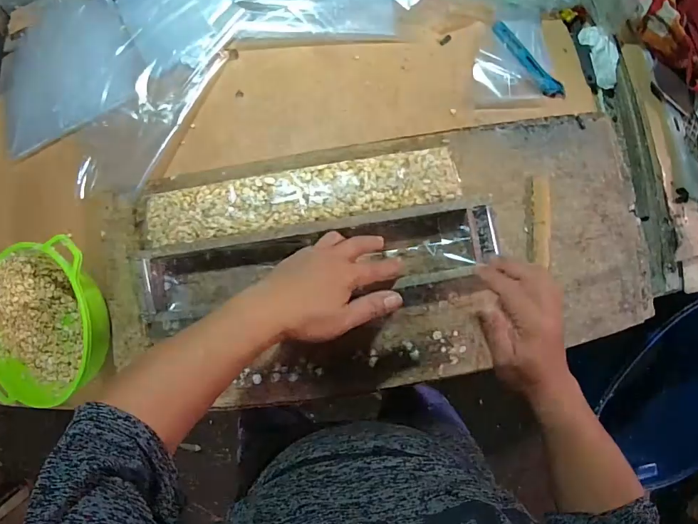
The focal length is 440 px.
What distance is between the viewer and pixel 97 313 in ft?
1.54

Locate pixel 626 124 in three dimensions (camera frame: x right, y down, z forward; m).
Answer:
(0.450, -0.206, 0.576)

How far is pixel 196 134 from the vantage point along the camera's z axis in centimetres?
54.5

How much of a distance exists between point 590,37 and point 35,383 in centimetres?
95.9

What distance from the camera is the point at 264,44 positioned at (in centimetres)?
54.8

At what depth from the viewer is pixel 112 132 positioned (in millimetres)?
537

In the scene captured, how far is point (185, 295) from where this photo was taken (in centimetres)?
51.8

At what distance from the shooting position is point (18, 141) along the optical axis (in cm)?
52.3

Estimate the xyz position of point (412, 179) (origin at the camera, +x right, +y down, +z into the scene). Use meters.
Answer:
(0.073, -0.092, 0.486)

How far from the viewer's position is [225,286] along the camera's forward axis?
20.89 inches

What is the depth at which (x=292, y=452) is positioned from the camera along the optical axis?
0.43 meters

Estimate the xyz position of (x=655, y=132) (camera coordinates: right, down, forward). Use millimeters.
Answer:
(475, -184, 532)

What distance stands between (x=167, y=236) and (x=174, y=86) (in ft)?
0.72

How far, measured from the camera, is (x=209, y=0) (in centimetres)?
54.0

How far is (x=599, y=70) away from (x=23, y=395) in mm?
964

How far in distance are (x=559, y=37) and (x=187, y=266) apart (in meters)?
0.63

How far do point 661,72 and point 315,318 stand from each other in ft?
2.12

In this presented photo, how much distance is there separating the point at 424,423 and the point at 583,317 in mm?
291
